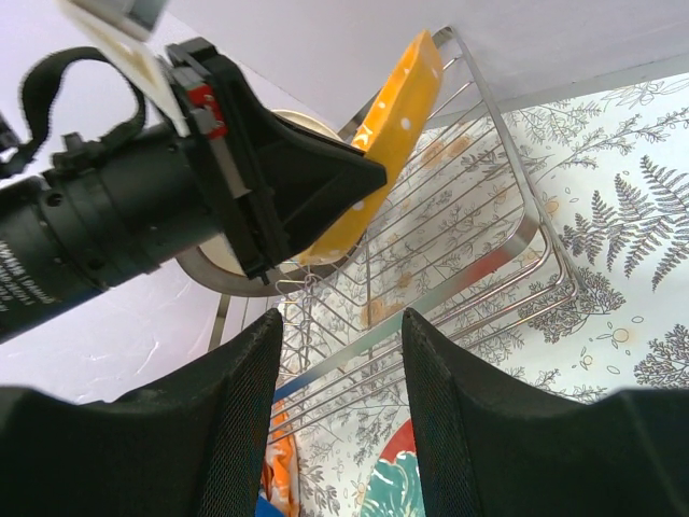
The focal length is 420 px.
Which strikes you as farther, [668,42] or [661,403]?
[668,42]

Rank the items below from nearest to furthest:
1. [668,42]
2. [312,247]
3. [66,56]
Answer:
[66,56] < [312,247] < [668,42]

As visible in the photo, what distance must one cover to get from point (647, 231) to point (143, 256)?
0.997ft

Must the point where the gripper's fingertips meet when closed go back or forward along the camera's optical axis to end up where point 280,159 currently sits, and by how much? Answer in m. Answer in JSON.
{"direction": "forward", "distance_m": 0.045}

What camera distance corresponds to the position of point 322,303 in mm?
553

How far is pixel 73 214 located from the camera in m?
0.160

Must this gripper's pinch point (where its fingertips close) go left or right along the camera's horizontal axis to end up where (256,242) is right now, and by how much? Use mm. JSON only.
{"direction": "left", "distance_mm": 40}

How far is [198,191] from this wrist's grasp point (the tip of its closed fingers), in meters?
0.081

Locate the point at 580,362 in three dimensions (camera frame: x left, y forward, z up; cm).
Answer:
(-15.7, 27.9, -6.6)

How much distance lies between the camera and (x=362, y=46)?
1.634 ft

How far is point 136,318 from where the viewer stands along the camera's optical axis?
62.4cm

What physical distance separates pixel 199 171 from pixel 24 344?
0.567 m

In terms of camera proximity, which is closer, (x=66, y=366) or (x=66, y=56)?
(x=66, y=56)

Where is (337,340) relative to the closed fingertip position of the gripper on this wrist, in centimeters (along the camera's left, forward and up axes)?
(0.8, 36.3, -7.4)

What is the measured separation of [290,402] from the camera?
21.28 inches

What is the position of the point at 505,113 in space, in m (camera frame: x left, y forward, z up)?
(-0.167, 0.436, 0.155)

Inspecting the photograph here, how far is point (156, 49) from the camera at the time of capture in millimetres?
601

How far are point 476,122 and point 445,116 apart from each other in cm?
6.6

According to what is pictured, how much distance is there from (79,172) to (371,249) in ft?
1.294

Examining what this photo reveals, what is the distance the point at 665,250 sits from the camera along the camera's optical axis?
0.265 m

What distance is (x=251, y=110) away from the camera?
16.7cm

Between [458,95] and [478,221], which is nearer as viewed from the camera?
[478,221]

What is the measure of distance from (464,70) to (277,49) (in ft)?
0.893

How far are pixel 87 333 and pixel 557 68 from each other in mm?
663

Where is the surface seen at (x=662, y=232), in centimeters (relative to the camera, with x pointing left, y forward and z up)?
(-20.5, 27.0, 2.0)

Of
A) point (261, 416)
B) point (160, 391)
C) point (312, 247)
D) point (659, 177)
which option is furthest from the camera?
point (659, 177)

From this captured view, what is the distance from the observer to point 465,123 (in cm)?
48.3
